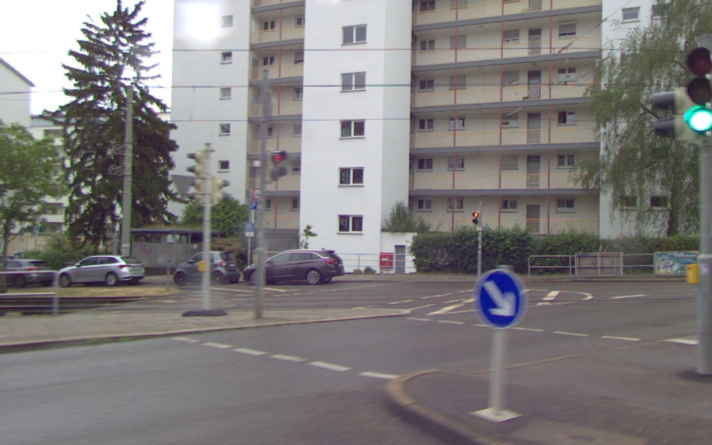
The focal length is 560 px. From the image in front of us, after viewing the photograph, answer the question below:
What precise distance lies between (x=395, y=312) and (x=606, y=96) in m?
22.5

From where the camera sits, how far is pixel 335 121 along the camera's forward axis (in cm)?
3379

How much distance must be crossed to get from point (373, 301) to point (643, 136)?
20886 mm

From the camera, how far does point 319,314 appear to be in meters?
9.78

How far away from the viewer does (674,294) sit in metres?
13.3

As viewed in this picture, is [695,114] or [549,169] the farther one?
[549,169]

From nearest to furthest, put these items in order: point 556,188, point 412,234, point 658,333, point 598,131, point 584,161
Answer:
point 658,333
point 412,234
point 584,161
point 598,131
point 556,188

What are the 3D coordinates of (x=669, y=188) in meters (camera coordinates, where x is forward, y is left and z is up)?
(26.75, -15.15, 1.57)

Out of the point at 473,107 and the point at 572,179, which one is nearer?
the point at 572,179

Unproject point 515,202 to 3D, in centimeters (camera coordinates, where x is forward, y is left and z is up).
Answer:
(3739, -1072, 127)

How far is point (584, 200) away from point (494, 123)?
25.1 ft

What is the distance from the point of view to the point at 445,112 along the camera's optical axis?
129 feet

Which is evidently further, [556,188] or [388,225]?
[556,188]

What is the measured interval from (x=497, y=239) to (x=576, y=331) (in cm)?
1859

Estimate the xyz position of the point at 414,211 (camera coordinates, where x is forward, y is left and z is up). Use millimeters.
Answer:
(39852, -4155, 796)

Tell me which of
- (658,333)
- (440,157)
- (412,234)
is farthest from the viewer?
(440,157)

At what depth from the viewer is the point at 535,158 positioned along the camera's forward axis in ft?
122

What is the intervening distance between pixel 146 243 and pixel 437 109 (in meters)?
21.2

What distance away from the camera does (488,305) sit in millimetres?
4097

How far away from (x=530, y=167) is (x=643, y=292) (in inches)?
879

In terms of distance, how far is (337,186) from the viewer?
110 feet

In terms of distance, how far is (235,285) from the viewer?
19.3 meters

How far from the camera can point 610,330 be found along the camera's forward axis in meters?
7.94
